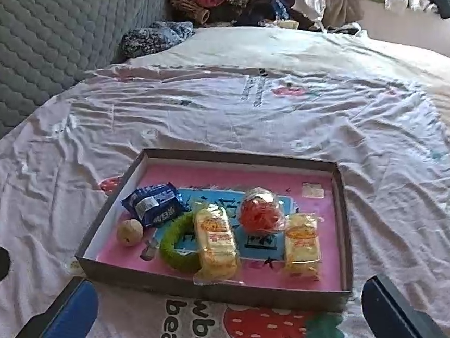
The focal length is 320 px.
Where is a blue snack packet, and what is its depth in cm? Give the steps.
Position in the image: (155, 204)
Edges: (132, 216), (177, 191)
Apparent size = sqrt((177 - 132)^2 + (216 - 191)^2) = 51 px
Physical size ≈ 6.8 cm
Distance = focal length * physical size / apparent size = 320 * 6.8 / 51 = 42.7 cm
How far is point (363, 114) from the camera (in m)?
0.634
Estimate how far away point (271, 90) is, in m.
0.744
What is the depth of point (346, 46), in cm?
120.6
